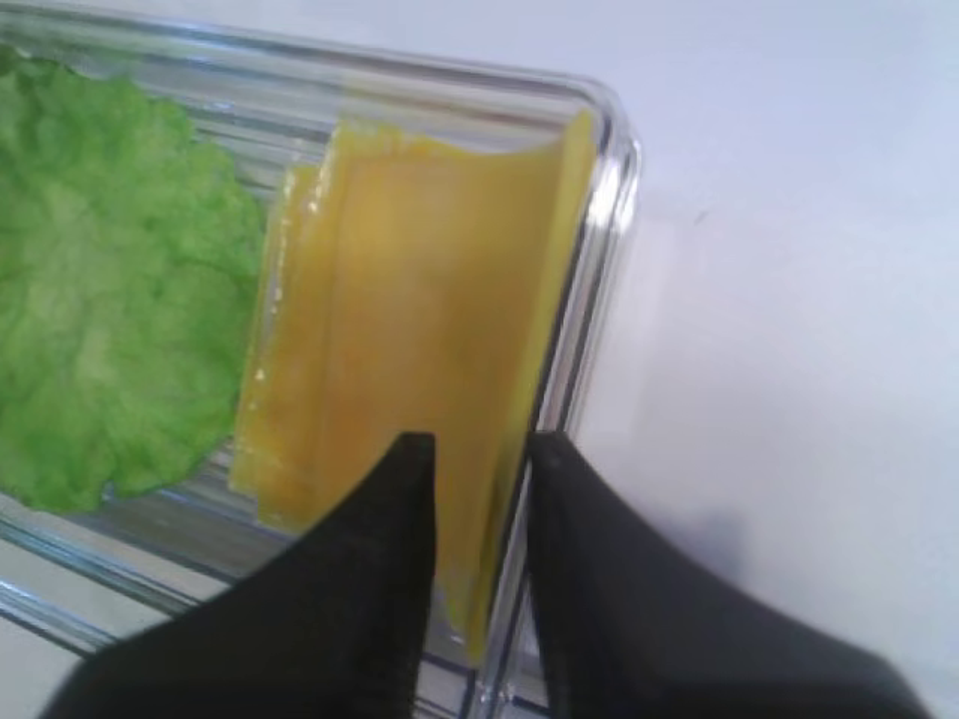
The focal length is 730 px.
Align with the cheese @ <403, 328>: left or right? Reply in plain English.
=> My answer: left.
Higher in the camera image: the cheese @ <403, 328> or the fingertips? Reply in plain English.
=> The cheese @ <403, 328> is higher in the camera image.
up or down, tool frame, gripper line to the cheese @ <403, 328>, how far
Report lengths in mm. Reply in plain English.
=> Jog 10 mm up.
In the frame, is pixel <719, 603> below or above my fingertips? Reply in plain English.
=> In the frame, pixel <719, 603> is below the fingertips.
